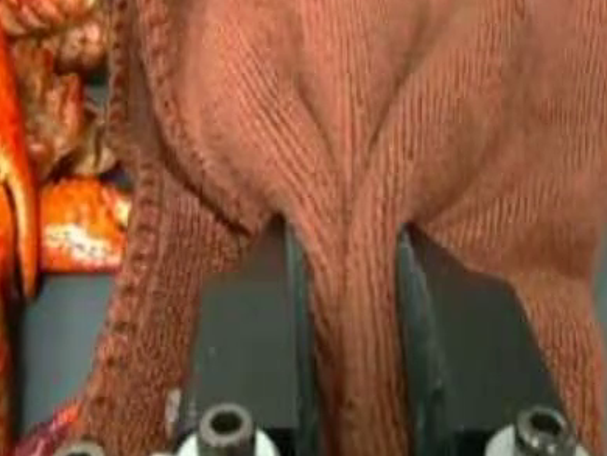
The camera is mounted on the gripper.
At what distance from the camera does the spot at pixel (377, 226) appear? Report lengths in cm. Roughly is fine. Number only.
13
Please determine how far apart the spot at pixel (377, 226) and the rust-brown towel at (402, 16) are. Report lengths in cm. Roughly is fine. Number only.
4
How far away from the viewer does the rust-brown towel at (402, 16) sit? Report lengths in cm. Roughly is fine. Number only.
15
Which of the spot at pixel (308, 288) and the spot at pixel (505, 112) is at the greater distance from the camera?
spot at pixel (505, 112)
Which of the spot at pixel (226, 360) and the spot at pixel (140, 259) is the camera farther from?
spot at pixel (140, 259)
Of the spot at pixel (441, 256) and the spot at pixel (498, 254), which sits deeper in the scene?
spot at pixel (498, 254)
